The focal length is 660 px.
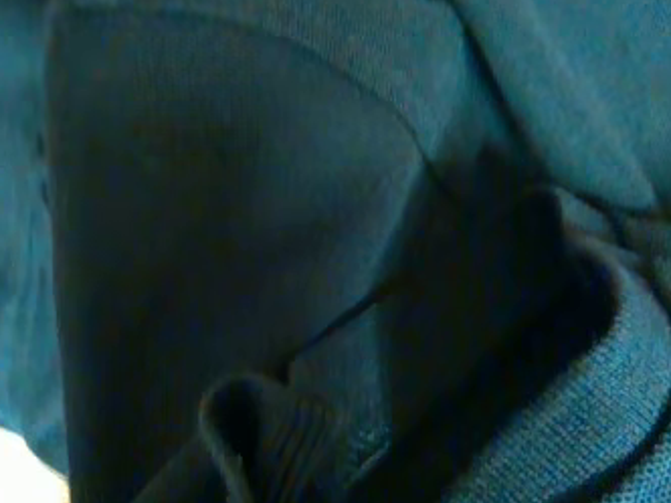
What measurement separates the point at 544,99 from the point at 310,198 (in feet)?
0.212

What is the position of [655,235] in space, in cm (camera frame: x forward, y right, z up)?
(18.6, 8.5, 0.4)

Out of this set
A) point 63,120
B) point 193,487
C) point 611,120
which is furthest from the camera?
point 611,120

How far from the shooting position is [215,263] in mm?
160

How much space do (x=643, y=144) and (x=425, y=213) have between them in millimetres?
62

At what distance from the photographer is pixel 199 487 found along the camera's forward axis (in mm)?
100

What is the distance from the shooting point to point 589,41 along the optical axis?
6.84 inches

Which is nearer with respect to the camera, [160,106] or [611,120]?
[160,106]

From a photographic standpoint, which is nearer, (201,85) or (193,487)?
(193,487)

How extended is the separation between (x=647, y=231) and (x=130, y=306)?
0.138 m

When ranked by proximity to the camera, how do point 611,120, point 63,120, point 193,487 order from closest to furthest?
point 193,487
point 63,120
point 611,120

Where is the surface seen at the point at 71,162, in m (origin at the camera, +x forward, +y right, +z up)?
(0.156, -0.065, 0.022)

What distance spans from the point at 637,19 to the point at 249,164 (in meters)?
0.103

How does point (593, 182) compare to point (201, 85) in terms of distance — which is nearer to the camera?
point (201, 85)

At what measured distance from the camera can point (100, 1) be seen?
151mm

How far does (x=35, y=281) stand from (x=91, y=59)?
81mm

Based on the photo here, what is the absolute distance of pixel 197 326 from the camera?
0.514 feet

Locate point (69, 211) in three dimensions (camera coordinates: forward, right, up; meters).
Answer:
(0.156, -0.066, 0.010)

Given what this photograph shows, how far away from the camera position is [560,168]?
0.180 meters

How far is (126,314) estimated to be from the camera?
154 millimetres

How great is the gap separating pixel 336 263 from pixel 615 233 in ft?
0.255

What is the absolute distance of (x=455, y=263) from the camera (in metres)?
0.175

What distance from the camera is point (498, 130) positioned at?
177 mm
